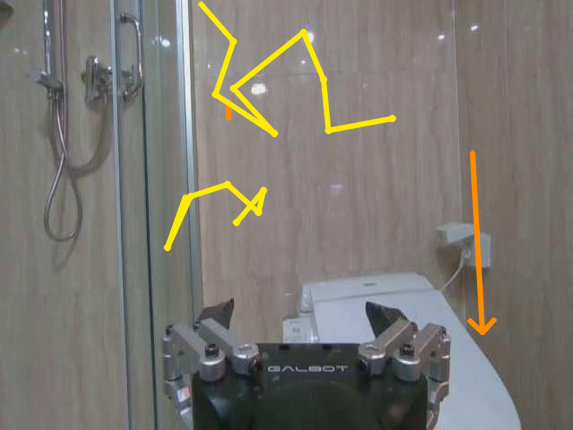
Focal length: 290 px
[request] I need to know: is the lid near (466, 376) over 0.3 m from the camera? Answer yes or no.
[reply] yes
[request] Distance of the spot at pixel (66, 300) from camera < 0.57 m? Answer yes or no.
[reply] no
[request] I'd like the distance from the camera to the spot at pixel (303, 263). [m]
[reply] about 1.096 m
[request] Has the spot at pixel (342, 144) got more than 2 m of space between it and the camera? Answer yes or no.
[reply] no
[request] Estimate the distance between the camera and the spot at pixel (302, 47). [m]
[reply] about 1.130 m
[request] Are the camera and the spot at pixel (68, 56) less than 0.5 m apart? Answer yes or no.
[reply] no
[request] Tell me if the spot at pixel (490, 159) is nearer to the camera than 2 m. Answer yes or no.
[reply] yes
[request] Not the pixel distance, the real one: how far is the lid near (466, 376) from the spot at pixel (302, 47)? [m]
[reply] about 0.977 m
